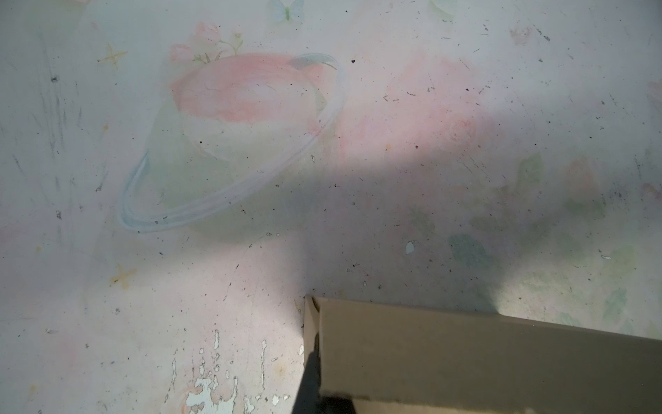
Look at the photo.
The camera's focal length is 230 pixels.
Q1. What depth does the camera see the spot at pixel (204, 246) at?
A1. 9.1 in

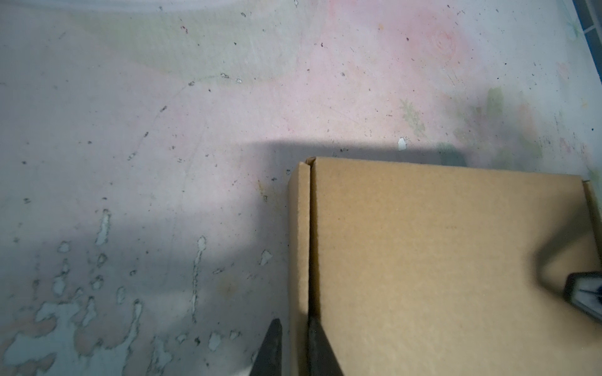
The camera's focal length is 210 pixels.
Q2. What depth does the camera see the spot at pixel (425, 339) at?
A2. 4.1 in

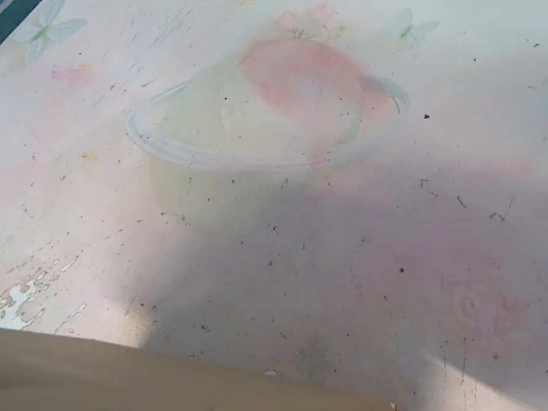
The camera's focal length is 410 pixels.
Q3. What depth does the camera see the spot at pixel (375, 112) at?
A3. 13.0 in

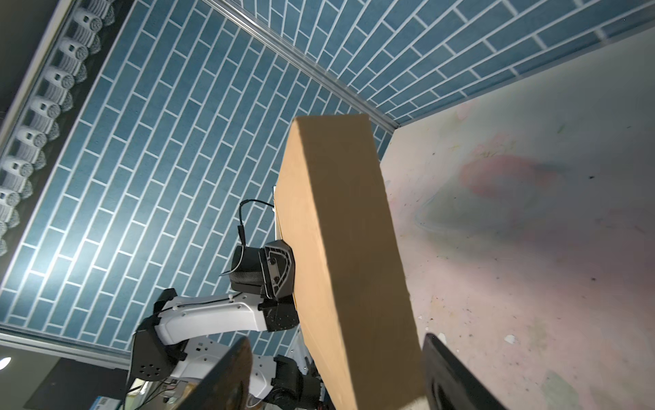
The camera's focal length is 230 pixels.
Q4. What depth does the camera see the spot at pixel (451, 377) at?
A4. 2.8 in

